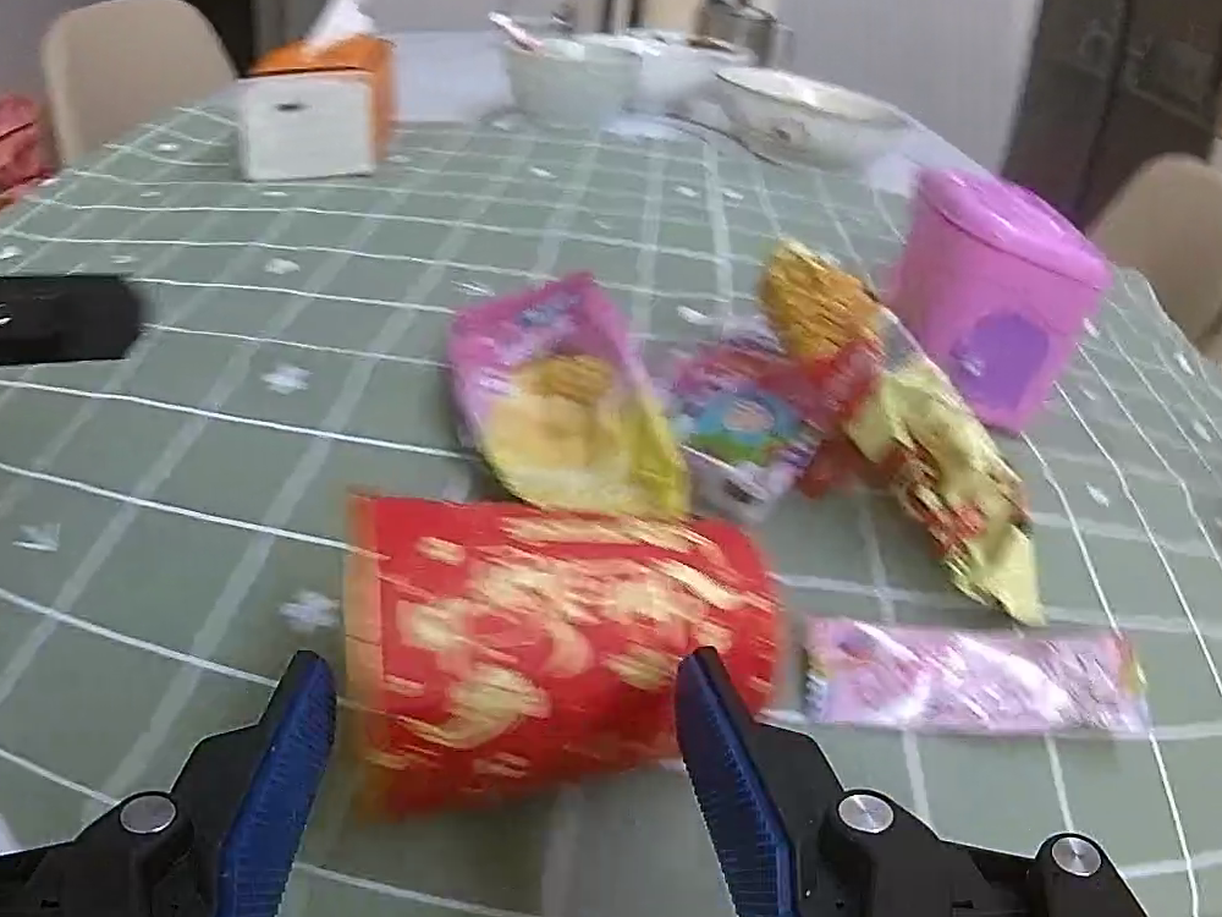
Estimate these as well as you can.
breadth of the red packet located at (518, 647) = 51 millimetres
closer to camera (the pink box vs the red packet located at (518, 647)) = the red packet
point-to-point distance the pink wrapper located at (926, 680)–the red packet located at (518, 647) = 126 millimetres
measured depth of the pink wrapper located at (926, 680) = 176 millimetres
